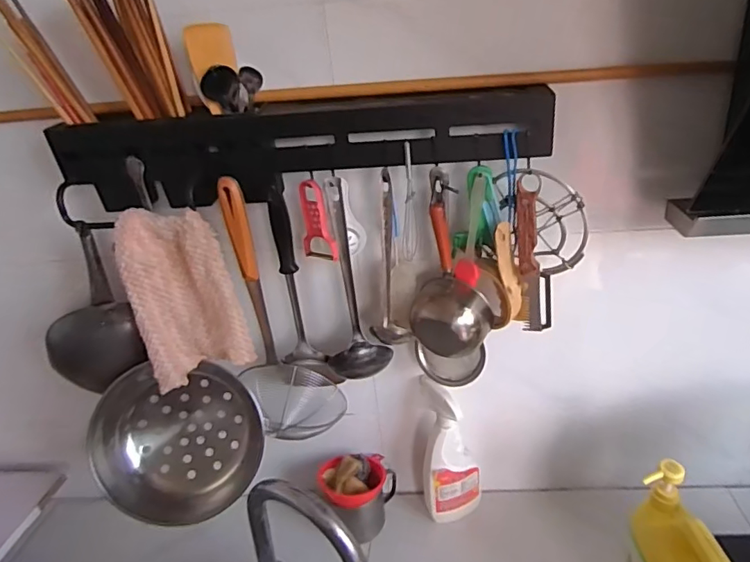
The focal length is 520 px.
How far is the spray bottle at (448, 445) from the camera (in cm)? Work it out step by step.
Edges: (442, 386), (444, 523)
Actual span ≈ 21.7 cm
Apparent span = √((444 - 442)² + (523 - 386)²) = 137 px
Distance = focal length · actual span / apparent span = 520 · 21.7 / 137 = 82.4 cm
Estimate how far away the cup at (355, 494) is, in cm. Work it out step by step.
Edges: (360, 453), (360, 545)
Actual span ≈ 14.9 cm
Apparent span = 545 - 453 = 92 px
Distance = focal length · actual span / apparent span = 520 · 14.9 / 92 = 84.2 cm
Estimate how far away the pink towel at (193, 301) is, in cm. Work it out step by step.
Edges: (124, 210), (184, 385)
Actual span ≈ 22.9 cm
Apparent span = √((184 - 124)² + (385 - 210)²) = 185 px
Distance = focal length · actual span / apparent span = 520 · 22.9 / 185 = 64.4 cm
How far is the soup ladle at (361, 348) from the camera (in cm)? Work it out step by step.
Edges: (341, 178), (346, 379)
Actual span ≈ 26.3 cm
Apparent span = √((346 - 341)² + (379 - 178)²) = 201 px
Distance = focal length · actual span / apparent span = 520 · 26.3 / 201 = 68.0 cm
